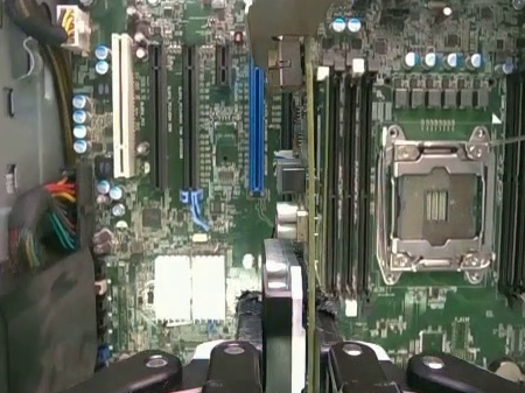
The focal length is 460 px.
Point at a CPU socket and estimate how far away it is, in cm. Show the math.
Pixel: (435, 184)
Edges: (433, 271), (437, 141)
Span in pixels = √((437 − 433)² + (271 − 141)²) = 130 px
Physical span ≈ 8.3 cm
Depth = focal length × physical span / span in pixels = 460 × 8.3 / 130 = 29.4 cm
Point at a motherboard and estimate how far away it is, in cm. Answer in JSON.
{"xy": [446, 91], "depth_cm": 28.4}
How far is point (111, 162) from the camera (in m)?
0.285
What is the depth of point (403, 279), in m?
0.299
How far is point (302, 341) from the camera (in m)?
0.130
